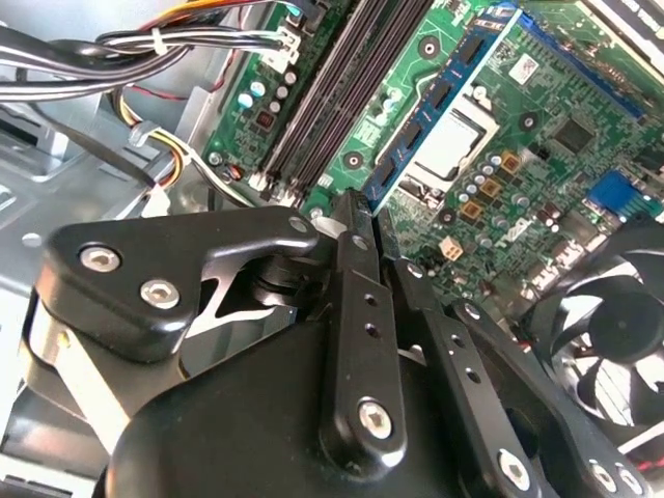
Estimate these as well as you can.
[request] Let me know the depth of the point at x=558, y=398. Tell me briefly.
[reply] It's 9.8 cm away.
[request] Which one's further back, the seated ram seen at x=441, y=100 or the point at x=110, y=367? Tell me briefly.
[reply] The seated ram seen at x=441, y=100.
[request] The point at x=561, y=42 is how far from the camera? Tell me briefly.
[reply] Its depth is about 19.8 cm.
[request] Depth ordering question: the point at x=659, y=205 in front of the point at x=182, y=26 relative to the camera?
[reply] No
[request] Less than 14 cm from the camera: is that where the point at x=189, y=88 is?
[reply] No
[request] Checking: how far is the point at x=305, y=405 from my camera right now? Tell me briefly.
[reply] About 7.1 cm.
